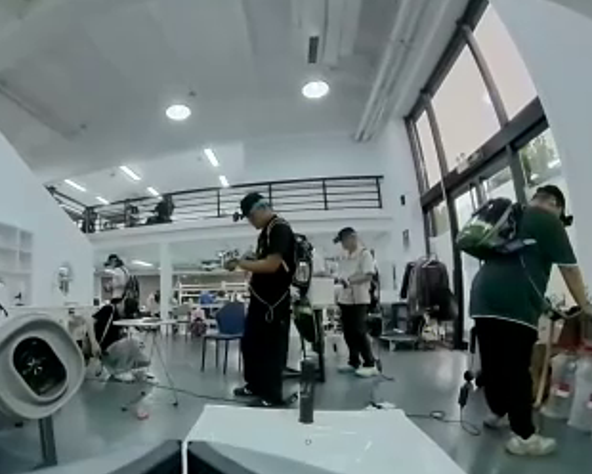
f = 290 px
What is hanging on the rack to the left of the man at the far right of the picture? Clothes
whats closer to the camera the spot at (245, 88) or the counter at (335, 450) The counter at (335, 450).
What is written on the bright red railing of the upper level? The railing of the upper level is black, not red, and no writing can be seen on it.
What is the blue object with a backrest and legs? A chair
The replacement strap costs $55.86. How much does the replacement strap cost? $55.86
